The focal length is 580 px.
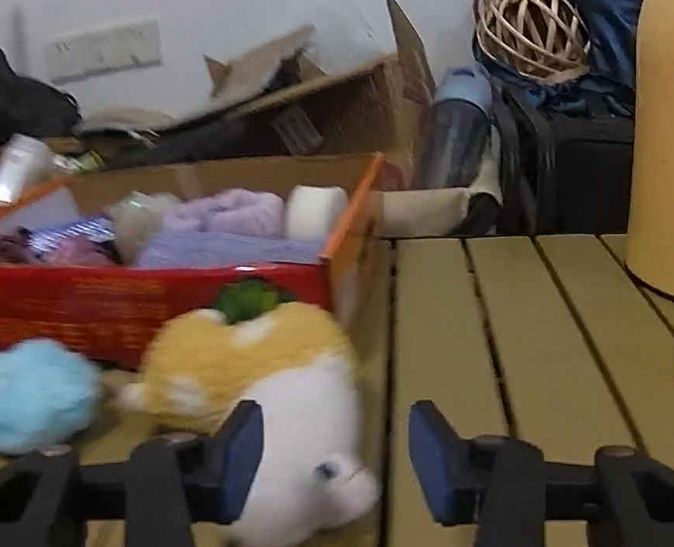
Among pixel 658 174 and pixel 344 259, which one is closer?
pixel 344 259

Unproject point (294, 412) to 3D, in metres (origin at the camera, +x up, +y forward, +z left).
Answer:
(-0.052, 0.212, 0.016)

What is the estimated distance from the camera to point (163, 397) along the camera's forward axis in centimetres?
25.1

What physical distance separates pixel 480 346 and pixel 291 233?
0.158 metres

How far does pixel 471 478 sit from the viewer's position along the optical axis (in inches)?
3.79

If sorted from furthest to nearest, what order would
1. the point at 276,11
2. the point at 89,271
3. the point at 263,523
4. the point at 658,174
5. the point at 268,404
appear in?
the point at 276,11 → the point at 658,174 → the point at 89,271 → the point at 268,404 → the point at 263,523

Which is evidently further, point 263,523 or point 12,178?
point 12,178

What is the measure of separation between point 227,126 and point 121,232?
155 mm

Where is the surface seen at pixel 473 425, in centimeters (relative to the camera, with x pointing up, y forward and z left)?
(-7.1, 26.2, -6.4)

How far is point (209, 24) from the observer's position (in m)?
0.971

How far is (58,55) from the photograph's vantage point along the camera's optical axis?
101.4 centimetres

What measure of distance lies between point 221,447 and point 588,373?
23.9 centimetres

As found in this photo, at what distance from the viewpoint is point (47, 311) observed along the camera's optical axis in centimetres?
32.1

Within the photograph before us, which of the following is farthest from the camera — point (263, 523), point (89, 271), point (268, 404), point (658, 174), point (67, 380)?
point (658, 174)

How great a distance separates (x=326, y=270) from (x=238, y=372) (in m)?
0.068

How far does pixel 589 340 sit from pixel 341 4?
752 mm

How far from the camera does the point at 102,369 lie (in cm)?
33.5

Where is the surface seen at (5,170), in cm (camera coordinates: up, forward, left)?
(10.2, 49.9, 32.7)

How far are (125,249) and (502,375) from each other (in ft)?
1.037

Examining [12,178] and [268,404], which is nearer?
[268,404]

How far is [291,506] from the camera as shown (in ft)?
0.622

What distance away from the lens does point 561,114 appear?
0.745 meters

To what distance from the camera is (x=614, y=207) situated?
62.9 cm
